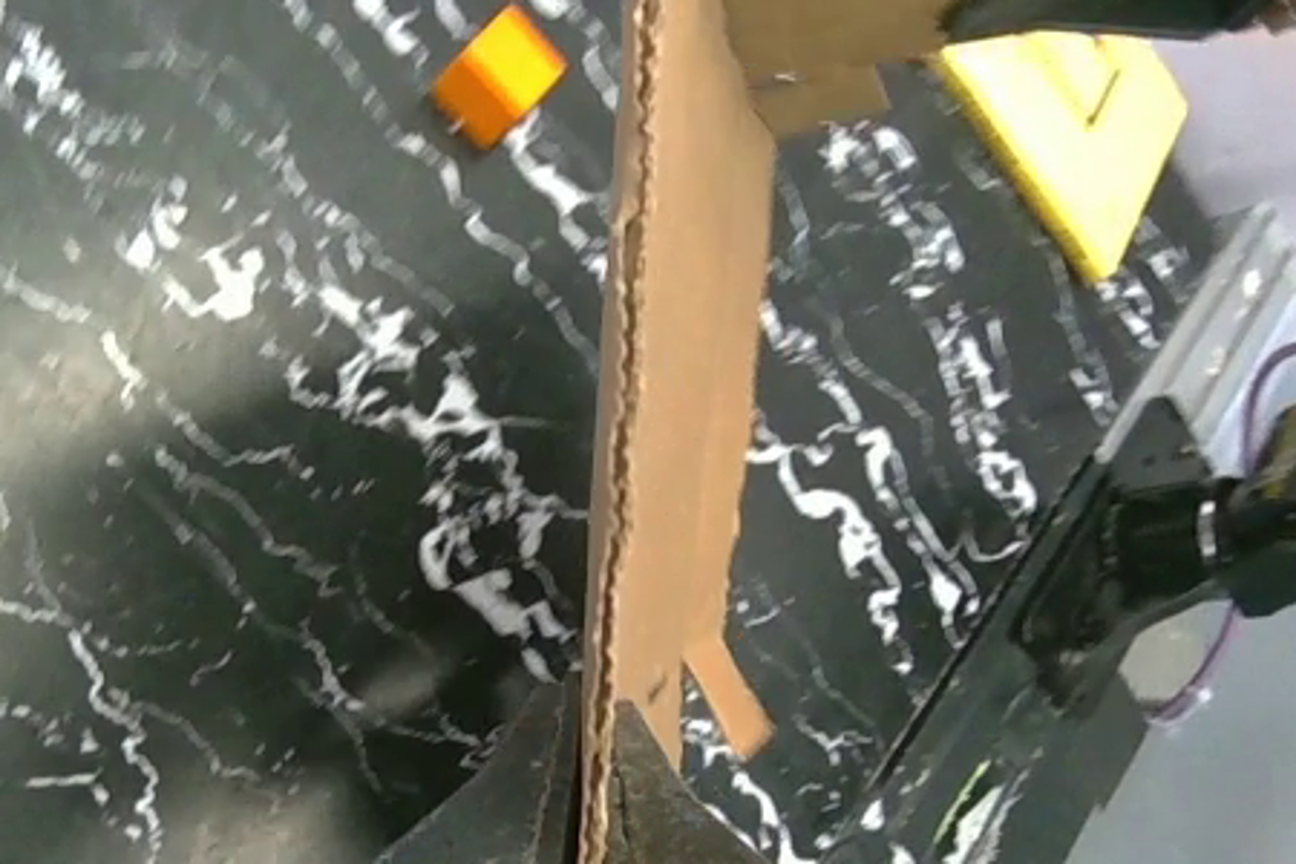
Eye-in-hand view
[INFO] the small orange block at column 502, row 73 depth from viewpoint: 39 cm
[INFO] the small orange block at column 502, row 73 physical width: 4 cm
